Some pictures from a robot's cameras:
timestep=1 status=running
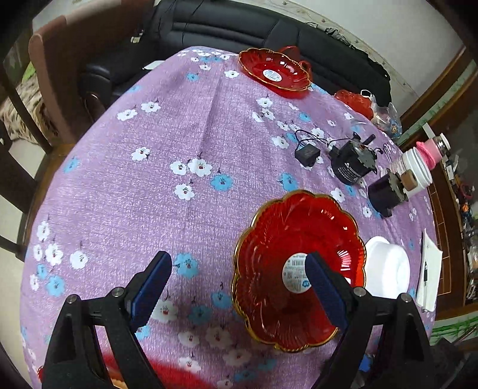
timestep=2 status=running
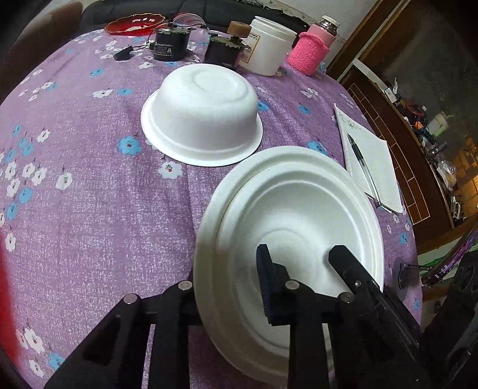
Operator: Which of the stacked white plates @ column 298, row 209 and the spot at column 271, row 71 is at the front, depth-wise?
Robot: stacked white plates @ column 298, row 209
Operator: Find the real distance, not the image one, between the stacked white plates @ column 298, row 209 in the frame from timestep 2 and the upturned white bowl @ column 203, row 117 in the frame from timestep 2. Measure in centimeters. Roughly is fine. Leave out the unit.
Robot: 10
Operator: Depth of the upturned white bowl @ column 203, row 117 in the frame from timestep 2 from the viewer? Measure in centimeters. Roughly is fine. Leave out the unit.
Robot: 13
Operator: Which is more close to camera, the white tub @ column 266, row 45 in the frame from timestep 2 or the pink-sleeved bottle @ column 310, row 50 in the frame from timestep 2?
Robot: white tub
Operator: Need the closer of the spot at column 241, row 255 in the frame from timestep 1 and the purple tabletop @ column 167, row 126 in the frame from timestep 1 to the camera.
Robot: spot at column 241, row 255 in the frame from timestep 1
